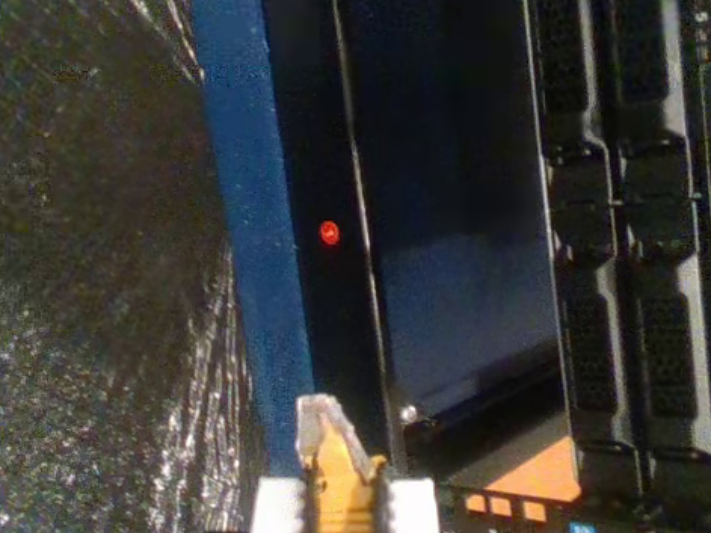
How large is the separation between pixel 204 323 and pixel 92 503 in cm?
7.5

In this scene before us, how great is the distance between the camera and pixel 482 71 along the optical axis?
1.712 ft

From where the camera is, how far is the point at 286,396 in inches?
17.11

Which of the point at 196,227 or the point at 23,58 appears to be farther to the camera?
the point at 196,227

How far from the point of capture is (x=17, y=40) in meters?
0.289

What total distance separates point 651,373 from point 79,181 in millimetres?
207

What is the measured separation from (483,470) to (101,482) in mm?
205

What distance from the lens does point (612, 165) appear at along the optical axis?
1.062 ft

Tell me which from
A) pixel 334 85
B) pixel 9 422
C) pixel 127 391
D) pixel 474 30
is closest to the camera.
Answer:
pixel 9 422

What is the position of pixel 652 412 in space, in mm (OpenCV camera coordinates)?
(106, 52, 328)

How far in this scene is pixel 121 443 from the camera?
0.307 m

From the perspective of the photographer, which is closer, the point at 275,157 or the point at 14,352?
the point at 14,352

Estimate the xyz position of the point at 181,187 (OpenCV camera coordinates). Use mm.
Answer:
(-63, -28, 335)

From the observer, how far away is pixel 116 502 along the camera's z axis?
304mm

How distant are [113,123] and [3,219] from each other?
0.175 ft

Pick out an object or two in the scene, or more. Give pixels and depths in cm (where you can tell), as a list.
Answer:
- rack (643, 245): 32.1 cm
- cable (340, 523)

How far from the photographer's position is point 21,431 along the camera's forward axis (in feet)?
0.926

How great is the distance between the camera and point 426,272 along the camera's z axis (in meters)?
0.485
